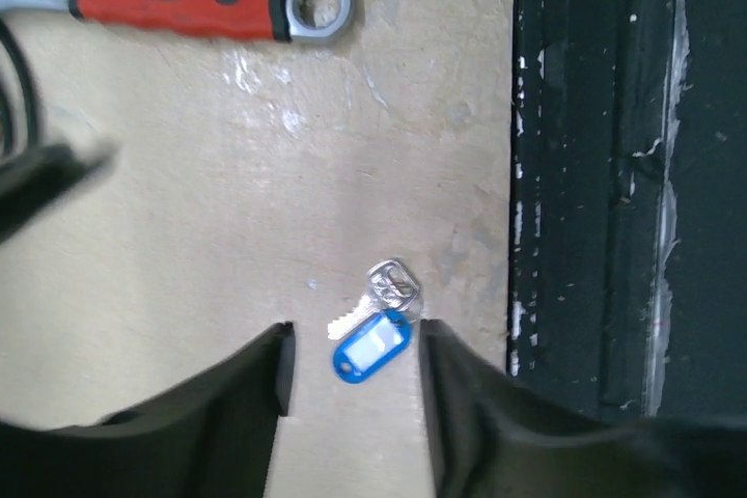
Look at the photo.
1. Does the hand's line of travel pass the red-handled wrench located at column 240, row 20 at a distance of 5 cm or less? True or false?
false
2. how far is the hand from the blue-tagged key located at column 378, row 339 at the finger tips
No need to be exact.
8 cm
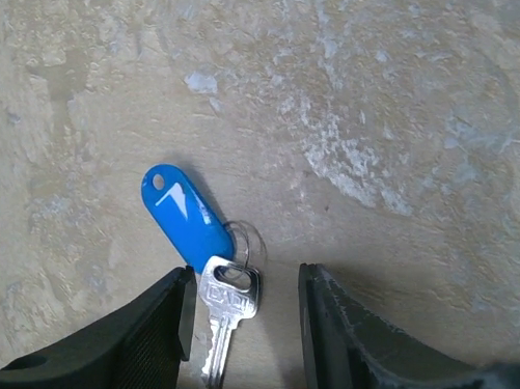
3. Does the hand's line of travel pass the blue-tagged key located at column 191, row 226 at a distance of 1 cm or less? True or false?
false
